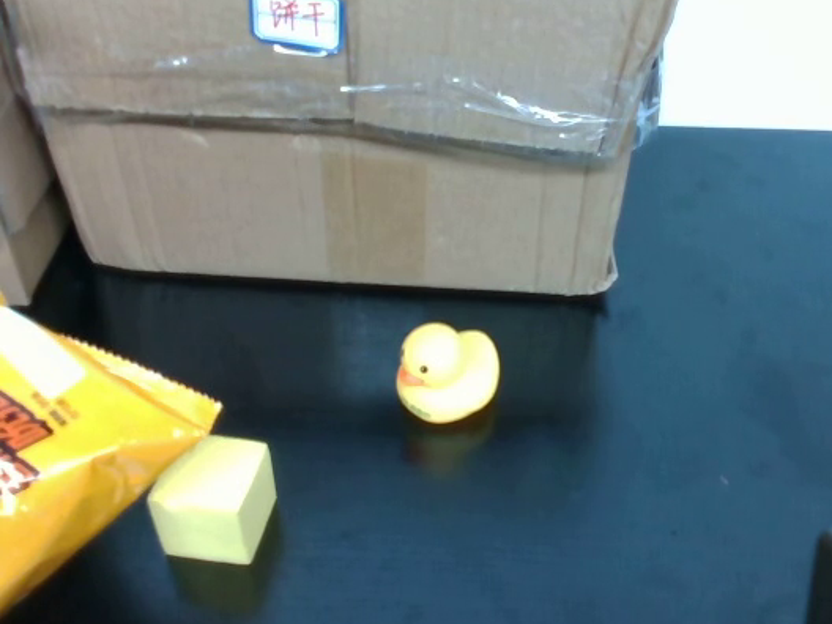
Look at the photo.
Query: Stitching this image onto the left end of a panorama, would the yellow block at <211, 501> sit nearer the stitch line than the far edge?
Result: No
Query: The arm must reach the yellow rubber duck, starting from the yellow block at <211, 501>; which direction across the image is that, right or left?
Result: Right
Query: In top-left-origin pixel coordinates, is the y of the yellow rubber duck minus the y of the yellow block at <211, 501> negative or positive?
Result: Negative
